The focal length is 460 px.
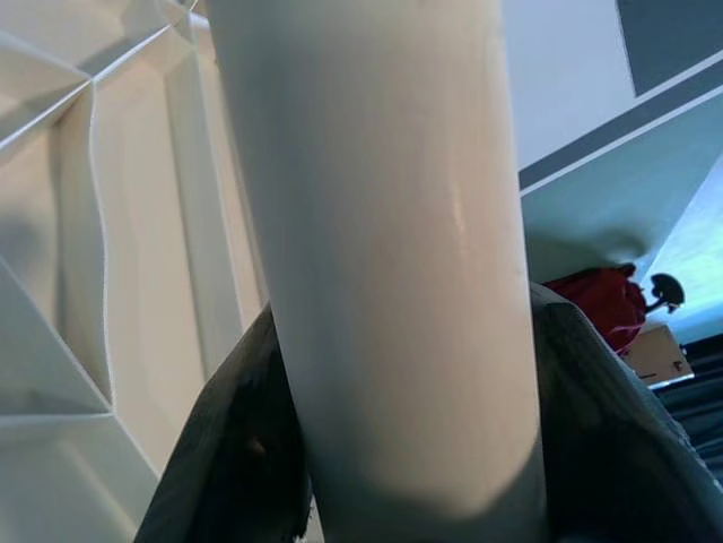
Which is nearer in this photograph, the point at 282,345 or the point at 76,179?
the point at 282,345

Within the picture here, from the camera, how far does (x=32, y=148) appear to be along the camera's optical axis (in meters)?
0.226

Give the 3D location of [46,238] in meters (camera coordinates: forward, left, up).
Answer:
(0.214, 0.150, 0.016)

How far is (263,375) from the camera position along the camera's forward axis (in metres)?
0.064

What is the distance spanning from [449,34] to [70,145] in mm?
259

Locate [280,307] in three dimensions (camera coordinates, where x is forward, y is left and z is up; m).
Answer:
(0.061, 0.011, -0.005)

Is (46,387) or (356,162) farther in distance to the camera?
(46,387)

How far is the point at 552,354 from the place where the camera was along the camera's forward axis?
6.5cm

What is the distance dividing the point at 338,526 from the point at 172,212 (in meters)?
0.271

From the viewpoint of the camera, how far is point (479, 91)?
5.5 cm

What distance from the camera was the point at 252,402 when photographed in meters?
0.061

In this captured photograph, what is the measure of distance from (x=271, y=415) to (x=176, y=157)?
1.003 feet

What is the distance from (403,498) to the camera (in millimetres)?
57

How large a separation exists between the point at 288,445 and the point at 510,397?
1.17 inches

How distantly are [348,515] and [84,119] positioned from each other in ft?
0.916

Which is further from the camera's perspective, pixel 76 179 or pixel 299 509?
pixel 76 179

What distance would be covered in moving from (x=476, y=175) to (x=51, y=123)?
26.9cm

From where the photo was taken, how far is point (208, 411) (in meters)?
0.062

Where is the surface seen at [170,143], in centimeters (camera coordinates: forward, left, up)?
(32.3, 13.9, 9.1)

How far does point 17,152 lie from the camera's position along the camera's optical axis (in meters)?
0.219

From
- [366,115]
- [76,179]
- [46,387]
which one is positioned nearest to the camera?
[366,115]

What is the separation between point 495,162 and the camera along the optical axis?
5.7cm

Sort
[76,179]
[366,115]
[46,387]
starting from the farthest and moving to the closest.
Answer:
[76,179] → [46,387] → [366,115]
